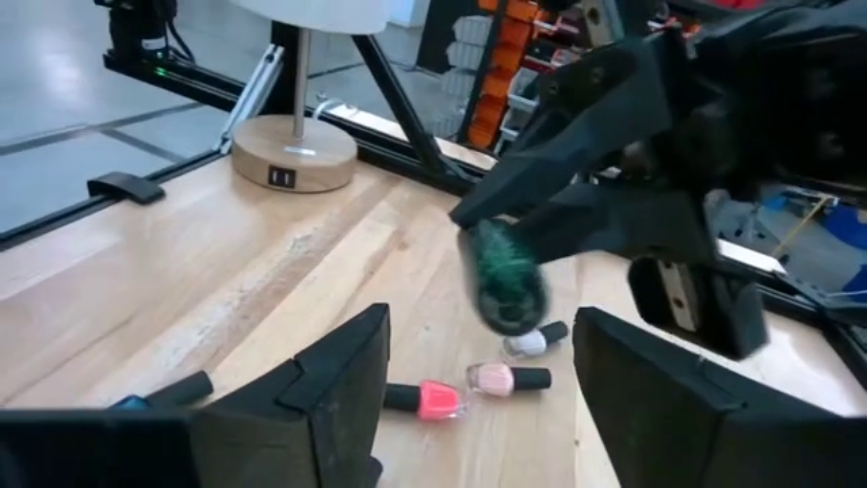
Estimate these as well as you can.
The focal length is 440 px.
So to get the green glitter bottle to the dark cap seen at <556, 331>, are we moving it closer to the camera or farther from the camera?
farther
Based on the photo, is the green glitter bottle too wide to grip with fingers that open to 4 cm?
no
How do I get the dark cap seen at <556, 331> to the location of the black cap seen at <531, 377>? Answer in camera directions: left/right, up/down, forward/back. Use cm. Count right and down and forward as positive.
-3.1, 2.4, -4.8
Picture-wise, is the green glitter bottle up or down from the black cap seen at <531, 377>?
up
